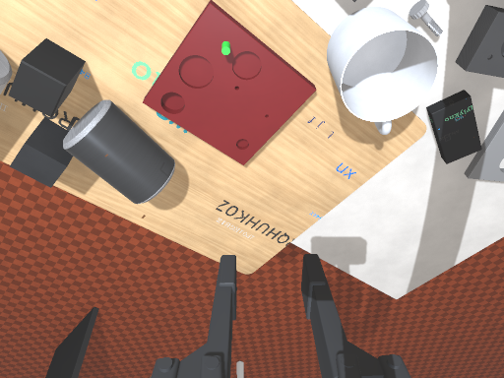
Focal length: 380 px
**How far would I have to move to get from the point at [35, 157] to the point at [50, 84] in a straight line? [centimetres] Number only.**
10.2

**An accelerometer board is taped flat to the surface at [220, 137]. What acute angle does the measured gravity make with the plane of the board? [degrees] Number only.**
90

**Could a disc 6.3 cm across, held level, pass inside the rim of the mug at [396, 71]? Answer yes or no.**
yes

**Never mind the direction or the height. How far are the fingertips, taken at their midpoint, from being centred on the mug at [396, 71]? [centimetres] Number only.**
13.1

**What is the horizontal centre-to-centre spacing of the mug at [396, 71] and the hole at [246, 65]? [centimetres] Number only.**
13.4

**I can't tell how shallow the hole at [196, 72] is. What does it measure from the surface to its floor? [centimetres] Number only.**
0.6

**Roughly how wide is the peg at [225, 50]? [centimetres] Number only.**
0.9

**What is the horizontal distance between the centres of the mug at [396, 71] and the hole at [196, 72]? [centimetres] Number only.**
18.9

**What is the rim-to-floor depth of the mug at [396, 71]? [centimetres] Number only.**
7.6

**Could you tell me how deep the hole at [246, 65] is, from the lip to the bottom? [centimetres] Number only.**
0.5

